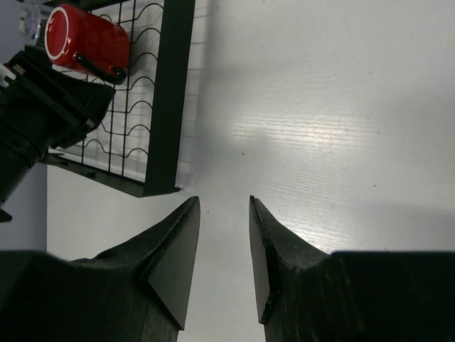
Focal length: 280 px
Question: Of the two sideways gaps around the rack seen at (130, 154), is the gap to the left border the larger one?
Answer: no

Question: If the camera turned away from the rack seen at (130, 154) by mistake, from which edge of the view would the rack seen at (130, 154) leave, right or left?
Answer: left

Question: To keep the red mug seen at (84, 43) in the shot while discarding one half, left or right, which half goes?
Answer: right

